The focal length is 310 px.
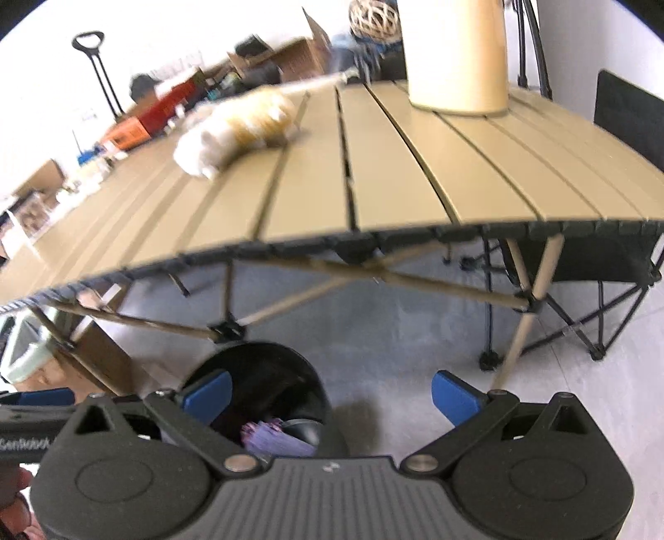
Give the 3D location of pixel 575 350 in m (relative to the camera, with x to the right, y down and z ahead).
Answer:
(0.584, 0.124, 0.571)

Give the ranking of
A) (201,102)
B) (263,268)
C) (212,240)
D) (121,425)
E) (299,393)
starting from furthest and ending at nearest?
(263,268) → (201,102) → (299,393) → (212,240) → (121,425)

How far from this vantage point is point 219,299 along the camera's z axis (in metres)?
0.91

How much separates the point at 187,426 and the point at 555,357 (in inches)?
29.97

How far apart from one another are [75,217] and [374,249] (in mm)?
498

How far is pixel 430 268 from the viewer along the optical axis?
838mm

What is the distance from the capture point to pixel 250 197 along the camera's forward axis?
0.734ft

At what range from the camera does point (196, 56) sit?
841mm

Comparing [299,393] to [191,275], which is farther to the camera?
[191,275]

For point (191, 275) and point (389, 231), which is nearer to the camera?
point (389, 231)

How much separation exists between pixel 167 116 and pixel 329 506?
0.95 metres

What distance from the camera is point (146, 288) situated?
3.381 ft

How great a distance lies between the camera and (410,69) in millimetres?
318

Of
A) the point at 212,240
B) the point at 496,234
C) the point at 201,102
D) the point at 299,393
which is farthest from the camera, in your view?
the point at 201,102

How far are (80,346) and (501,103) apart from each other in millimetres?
932

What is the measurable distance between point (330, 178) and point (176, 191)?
17.1 cm

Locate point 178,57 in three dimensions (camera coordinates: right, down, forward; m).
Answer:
(-0.621, -0.964, 0.827)

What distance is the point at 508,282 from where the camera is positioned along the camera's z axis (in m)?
0.75

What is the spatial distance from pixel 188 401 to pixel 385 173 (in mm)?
198

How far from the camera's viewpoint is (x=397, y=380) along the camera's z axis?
0.64m

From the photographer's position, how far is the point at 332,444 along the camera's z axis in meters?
0.35

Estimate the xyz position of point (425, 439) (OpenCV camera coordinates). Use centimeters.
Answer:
(17.7, 26.9, 53.4)
